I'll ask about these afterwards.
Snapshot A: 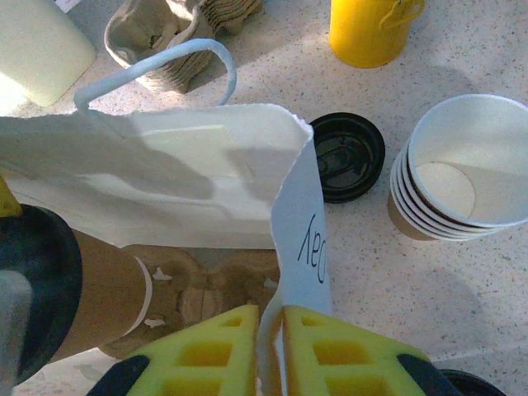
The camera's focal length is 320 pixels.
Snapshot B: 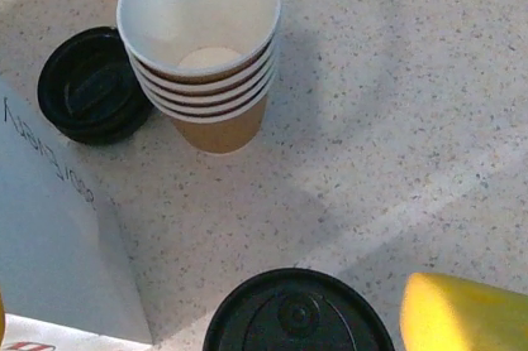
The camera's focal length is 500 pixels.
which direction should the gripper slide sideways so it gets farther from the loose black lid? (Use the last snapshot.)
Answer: right
